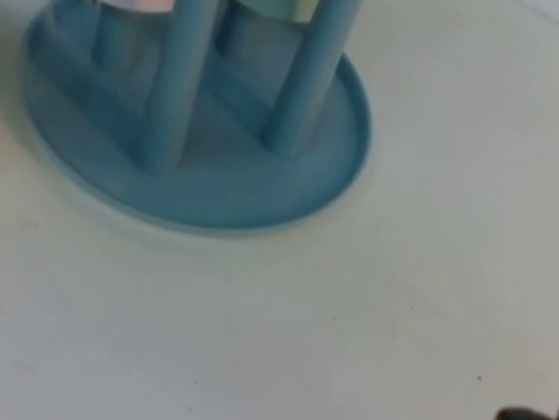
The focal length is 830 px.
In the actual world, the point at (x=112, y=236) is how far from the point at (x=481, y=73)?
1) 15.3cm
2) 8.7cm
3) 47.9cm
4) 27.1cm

4

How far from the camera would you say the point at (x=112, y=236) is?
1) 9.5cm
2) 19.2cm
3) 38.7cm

3

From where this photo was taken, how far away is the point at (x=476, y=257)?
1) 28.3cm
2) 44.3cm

2

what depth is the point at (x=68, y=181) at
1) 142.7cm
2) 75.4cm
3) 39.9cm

3

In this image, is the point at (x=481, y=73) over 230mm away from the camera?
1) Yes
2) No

1

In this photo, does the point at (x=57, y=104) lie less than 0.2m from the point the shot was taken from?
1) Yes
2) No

2

